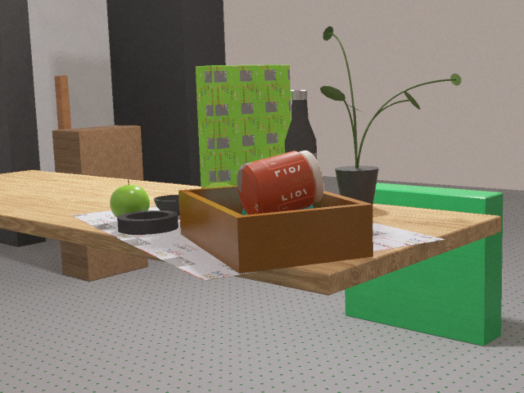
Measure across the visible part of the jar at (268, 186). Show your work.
Physical size ≈ 12.8 cm
Edge pixels: (239, 194), (321, 174)
Size in the image = √((321 − 239)² + (194 − 174)²) = 84 px
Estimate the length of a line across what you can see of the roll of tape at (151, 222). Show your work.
Physical size ≈ 10.3 cm
Edge pixels: (117, 222), (178, 222)
Size in the image = 178 − 117 = 61 px
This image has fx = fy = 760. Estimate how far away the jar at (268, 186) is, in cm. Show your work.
Depth = focal length × physical size ÷ size in the image = 760 × 12.8 ÷ 84 = 115.8 cm
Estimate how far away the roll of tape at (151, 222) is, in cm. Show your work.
Depth = focal length × physical size ÷ size in the image = 760 × 10.3 ÷ 61 = 128.3 cm
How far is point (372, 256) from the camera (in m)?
1.07
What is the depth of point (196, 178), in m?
4.04
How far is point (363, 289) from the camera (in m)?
2.74
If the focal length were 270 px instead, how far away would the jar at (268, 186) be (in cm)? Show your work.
Depth = focal length × physical size ÷ size in the image = 270 × 12.8 ÷ 84 = 41.1 cm
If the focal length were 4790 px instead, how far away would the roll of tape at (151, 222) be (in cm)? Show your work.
Depth = focal length × physical size ÷ size in the image = 4790 × 10.3 ÷ 61 = 808.8 cm
